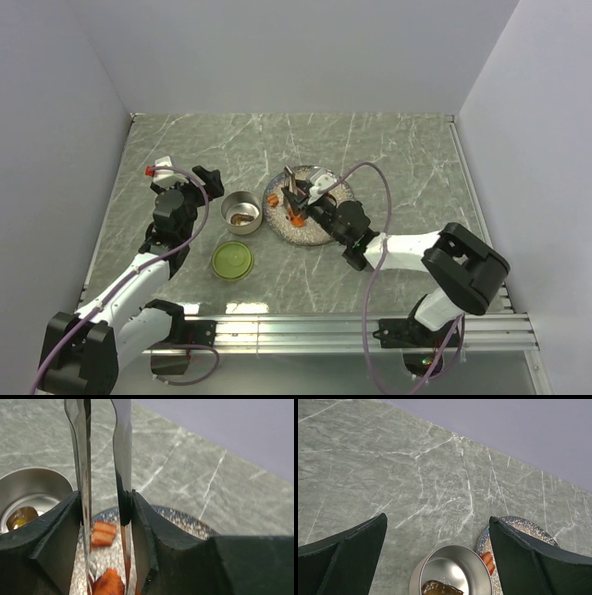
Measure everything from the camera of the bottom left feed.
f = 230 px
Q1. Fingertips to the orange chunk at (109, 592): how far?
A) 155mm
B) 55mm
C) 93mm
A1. A

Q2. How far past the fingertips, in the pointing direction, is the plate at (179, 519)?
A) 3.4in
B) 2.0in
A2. A

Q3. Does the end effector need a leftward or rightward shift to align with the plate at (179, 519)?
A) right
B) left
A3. A

